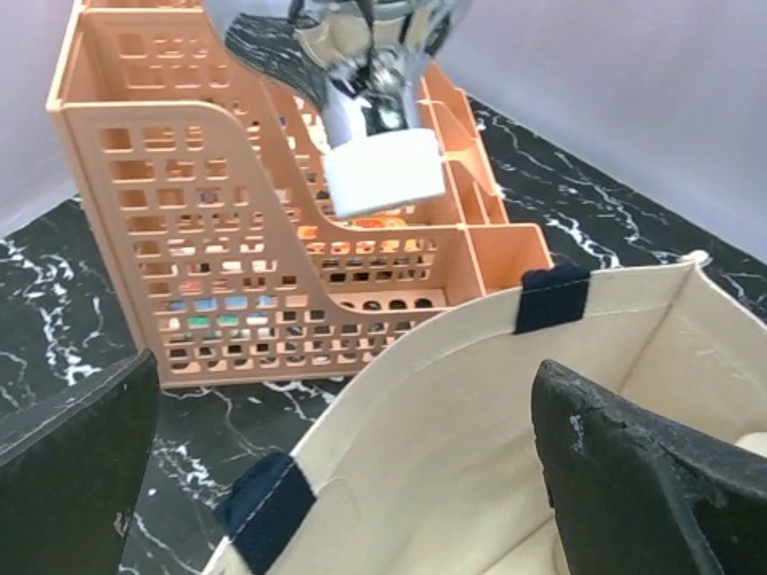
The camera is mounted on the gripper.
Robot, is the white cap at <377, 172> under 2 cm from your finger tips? No
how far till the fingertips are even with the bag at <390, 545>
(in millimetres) Roughly 41 mm
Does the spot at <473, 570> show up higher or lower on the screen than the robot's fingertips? Lower
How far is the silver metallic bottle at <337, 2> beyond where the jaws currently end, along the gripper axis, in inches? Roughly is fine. Roughly 3 in
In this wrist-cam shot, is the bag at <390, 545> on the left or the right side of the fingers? Right
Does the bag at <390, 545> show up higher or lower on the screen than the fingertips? Lower
